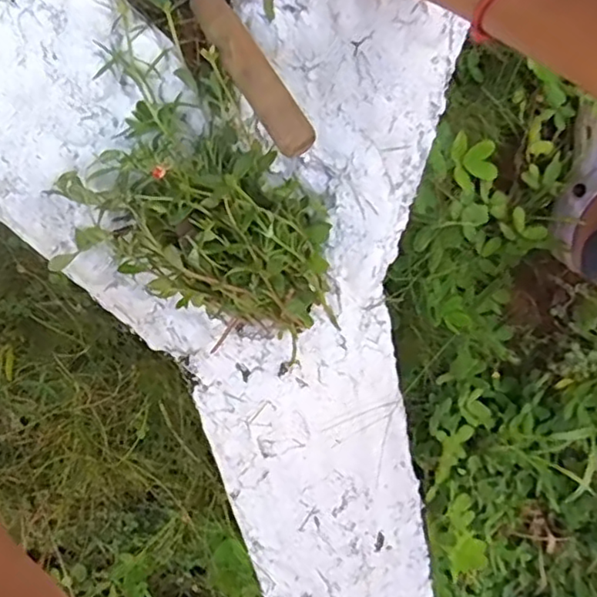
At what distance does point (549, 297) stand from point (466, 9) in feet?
1.71

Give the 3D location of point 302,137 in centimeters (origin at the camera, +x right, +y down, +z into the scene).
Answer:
(0.1, -9.3, 35.2)

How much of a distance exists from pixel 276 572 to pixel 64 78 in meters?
0.51

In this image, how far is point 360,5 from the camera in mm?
394

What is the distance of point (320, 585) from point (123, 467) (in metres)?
0.24

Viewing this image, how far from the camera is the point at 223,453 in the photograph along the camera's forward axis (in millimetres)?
544

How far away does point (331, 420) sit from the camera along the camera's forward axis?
0.56 metres

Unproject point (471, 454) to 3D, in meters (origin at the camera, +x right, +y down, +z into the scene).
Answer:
(0.197, 0.181, 0.763)

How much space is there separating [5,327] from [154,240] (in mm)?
213

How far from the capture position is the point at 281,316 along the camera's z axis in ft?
1.54

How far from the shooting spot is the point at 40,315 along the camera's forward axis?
0.52 meters

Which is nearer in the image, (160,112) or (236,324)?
(160,112)

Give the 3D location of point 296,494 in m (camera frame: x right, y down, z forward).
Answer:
(-0.005, 0.182, 0.589)

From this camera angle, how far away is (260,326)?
1.592ft

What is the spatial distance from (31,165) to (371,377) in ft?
1.07

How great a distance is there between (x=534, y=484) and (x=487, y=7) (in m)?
0.71

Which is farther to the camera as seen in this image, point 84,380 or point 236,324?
point 84,380

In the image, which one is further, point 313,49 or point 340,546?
point 340,546

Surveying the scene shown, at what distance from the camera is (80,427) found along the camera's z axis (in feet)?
1.93

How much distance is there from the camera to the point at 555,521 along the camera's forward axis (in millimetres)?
925

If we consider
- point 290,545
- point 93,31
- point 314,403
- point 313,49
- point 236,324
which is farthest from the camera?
point 290,545

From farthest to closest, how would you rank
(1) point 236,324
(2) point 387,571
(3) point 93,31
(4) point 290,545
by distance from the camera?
(2) point 387,571, (4) point 290,545, (1) point 236,324, (3) point 93,31

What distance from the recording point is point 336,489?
605 millimetres
